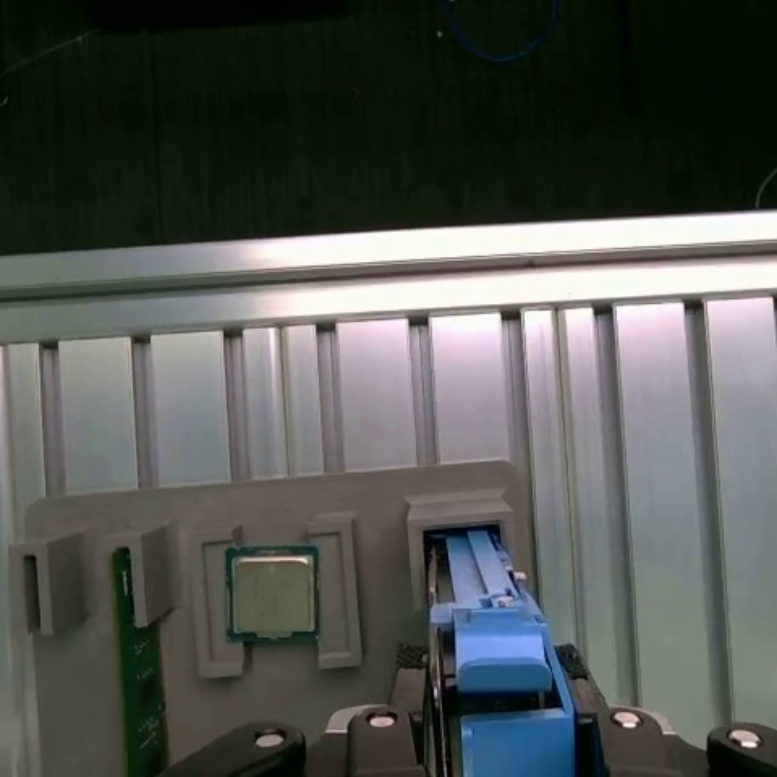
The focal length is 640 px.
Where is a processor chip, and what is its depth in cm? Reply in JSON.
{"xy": [271, 581], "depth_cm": 24.8}
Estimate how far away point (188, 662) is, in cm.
25.9
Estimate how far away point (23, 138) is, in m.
1.095
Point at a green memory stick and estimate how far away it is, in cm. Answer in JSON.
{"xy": [144, 711], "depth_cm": 24.3}
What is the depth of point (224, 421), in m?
0.269
